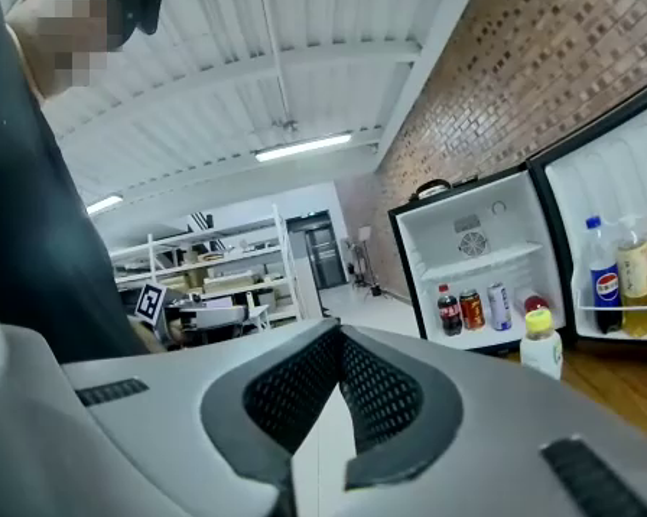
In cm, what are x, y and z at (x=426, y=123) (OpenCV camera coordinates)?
(105.5, -134.3, 179.3)

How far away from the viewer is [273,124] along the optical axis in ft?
8.09

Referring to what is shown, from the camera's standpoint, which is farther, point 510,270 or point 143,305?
point 510,270

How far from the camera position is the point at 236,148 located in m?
2.79

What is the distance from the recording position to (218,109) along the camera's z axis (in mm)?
1939

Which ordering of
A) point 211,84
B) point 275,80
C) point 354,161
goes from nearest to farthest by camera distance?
point 211,84, point 275,80, point 354,161

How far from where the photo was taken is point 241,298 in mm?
2968

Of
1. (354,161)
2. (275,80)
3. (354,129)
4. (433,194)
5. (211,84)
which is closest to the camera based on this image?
(433,194)

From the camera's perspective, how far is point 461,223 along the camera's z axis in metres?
0.70

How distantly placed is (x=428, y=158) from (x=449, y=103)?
0.68 meters

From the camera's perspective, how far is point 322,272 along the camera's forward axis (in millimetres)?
5128

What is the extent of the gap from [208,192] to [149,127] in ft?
5.18

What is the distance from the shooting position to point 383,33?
4.294 ft

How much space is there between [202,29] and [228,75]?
1.516 ft

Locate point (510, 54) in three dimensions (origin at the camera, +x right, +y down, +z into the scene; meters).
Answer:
(1.112, -1.146, 0.659)

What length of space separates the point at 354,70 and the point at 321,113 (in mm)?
763

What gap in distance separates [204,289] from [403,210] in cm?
320.6

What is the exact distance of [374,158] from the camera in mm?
3462

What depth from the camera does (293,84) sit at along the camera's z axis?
72.23 inches

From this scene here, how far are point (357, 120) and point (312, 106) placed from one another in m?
0.79

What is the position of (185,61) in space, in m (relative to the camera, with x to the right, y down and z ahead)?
(-1.243, -1.606, 1.229)

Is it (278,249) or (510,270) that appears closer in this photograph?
(510,270)

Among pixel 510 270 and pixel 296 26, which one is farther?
pixel 296 26
